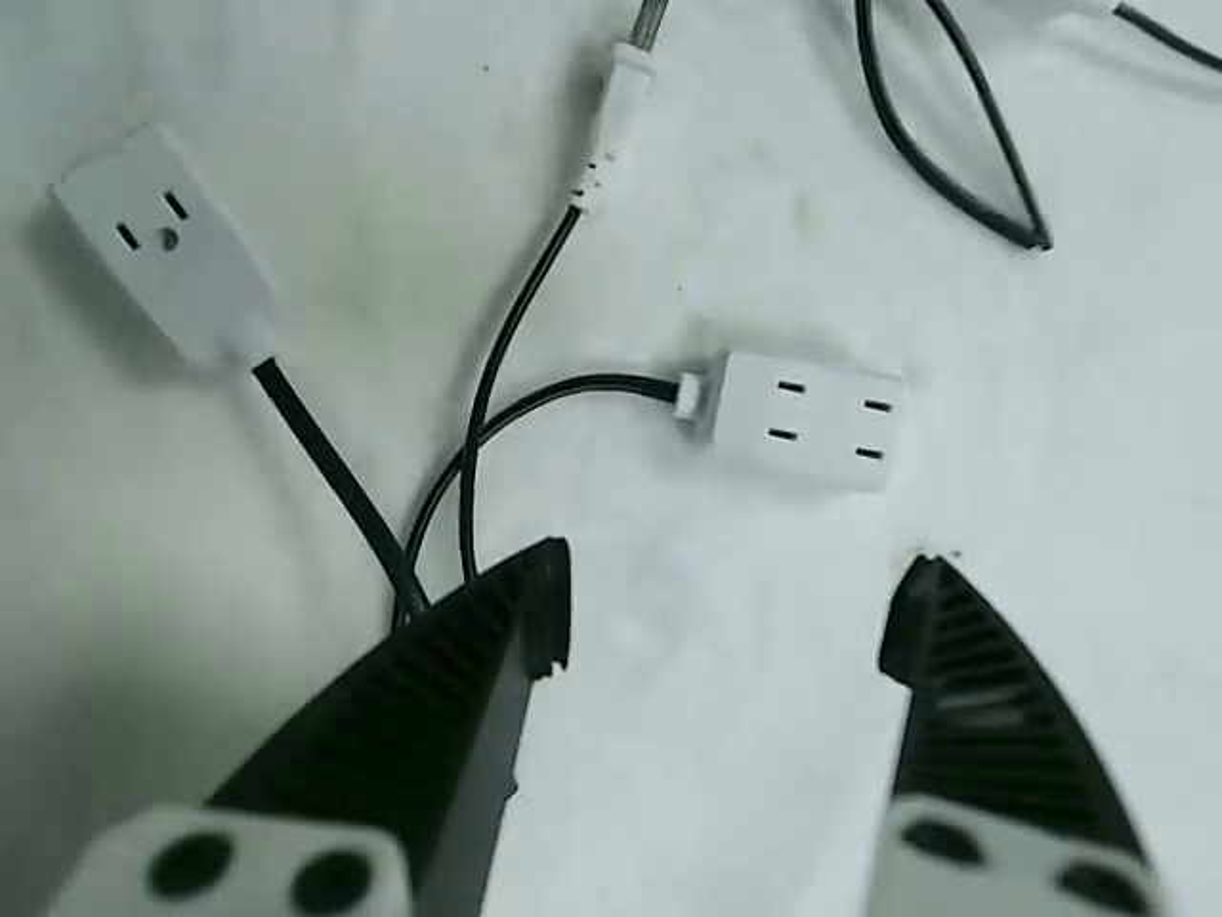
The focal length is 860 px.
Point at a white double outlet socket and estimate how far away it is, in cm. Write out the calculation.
Location: (802, 421)
Endpoints: (677, 401), (895, 438)
Size in the image = √((895 - 677)² + (438 - 401)²) = 221 px
Actual size ≈ 5.3 cm
Distance = focal length × actual size / size in the image = 860 × 5.3 / 221 = 20.6 cm
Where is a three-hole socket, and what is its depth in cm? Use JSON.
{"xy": [163, 241], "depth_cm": 19.4}
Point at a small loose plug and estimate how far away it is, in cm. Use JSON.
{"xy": [623, 98], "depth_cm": 20.4}
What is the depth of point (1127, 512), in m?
0.240
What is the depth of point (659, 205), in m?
0.223
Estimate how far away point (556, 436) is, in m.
0.218
